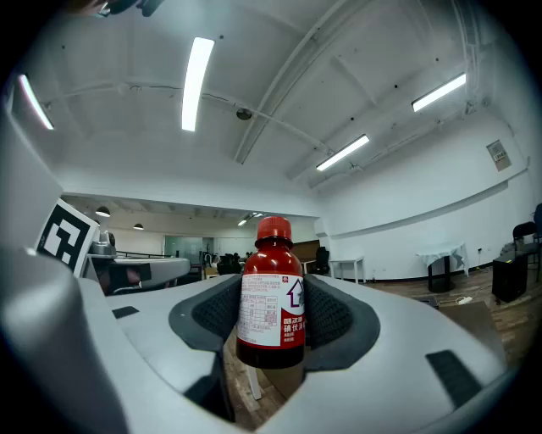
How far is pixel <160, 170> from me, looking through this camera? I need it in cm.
221.9
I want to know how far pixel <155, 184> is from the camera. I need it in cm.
211.2
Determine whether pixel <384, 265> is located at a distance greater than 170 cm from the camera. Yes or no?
Yes.
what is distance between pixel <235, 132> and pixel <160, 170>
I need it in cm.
187.4
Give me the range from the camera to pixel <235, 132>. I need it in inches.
99.6
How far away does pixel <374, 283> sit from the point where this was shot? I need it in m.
2.627
